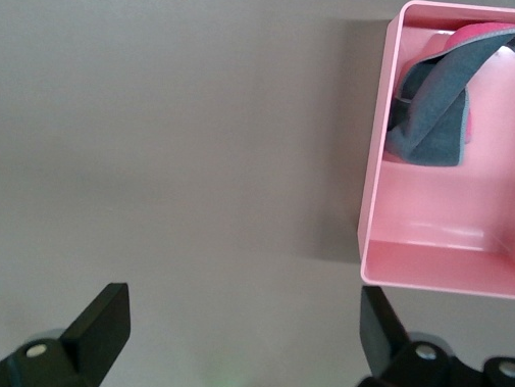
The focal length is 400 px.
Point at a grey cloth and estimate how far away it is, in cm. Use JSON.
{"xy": [429, 108], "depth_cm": 46.1}
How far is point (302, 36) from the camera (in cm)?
50.7
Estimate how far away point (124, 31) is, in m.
0.519
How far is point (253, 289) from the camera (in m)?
0.598
